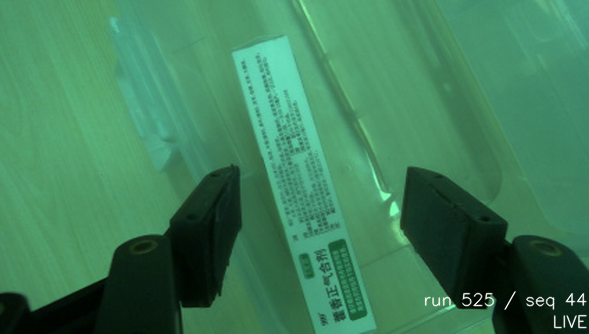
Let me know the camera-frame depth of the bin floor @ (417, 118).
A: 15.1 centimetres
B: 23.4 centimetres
B
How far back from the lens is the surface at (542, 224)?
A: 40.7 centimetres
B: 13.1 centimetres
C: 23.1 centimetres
C
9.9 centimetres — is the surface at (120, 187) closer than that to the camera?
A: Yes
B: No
B
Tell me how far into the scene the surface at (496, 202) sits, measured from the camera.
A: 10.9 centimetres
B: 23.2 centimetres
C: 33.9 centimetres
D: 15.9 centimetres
B
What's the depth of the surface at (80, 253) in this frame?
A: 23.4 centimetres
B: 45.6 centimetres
A
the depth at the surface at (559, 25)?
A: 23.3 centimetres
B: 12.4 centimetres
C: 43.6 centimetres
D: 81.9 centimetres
A
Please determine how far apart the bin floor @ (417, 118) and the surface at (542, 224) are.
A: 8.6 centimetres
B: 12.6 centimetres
B
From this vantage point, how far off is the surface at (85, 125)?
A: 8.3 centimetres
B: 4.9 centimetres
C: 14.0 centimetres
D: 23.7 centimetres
D
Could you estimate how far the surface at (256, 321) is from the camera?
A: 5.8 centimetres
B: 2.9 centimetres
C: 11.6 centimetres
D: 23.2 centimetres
D
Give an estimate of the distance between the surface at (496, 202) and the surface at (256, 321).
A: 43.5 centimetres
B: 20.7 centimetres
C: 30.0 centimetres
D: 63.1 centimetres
B
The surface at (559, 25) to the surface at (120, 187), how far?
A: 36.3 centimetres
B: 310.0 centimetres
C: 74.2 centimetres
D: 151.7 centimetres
A
